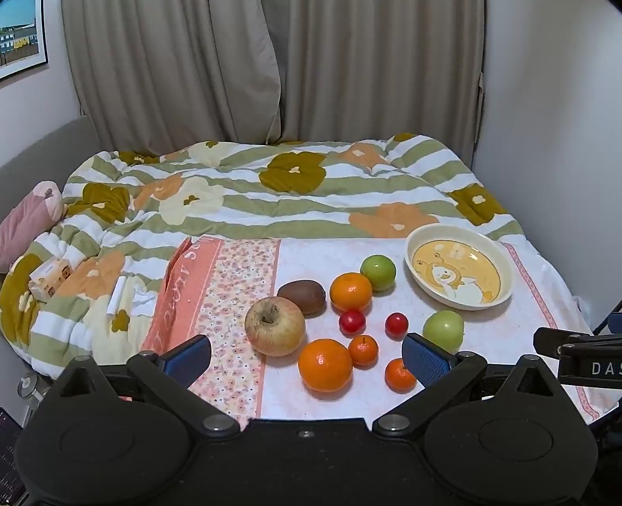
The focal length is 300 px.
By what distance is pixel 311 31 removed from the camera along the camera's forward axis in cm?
108.5

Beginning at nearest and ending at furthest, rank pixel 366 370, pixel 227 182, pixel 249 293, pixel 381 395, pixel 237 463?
1. pixel 237 463
2. pixel 381 395
3. pixel 366 370
4. pixel 249 293
5. pixel 227 182

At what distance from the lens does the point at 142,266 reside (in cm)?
77.1

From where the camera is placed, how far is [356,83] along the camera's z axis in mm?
1258

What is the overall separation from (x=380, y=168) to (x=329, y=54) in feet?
1.977

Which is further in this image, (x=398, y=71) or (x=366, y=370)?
(x=398, y=71)

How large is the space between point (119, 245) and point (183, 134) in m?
0.813

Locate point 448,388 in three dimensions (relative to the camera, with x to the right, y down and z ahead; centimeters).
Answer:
(3.9, 3.8, 7.1)

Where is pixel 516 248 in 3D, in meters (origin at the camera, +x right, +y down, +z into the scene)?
(0.417, -0.015, 0.499)

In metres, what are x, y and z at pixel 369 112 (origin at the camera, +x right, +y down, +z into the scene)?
(0.291, -0.703, 1.346)

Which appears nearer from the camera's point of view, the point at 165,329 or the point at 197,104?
the point at 165,329

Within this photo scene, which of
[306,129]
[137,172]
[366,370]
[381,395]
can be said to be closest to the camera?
[381,395]

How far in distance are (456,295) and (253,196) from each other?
30.11 inches

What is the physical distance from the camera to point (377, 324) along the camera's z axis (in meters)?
0.388

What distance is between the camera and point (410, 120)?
137.3cm

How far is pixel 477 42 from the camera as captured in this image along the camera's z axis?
3.302ft

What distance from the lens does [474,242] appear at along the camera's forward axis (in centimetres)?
49.1

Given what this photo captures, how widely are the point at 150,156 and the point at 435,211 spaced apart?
1.453 meters

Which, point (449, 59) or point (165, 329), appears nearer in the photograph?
point (165, 329)

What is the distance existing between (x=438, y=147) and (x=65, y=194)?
1.622 meters

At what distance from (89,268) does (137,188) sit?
0.474 m

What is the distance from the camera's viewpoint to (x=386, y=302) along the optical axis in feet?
1.372

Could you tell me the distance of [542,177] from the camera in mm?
873
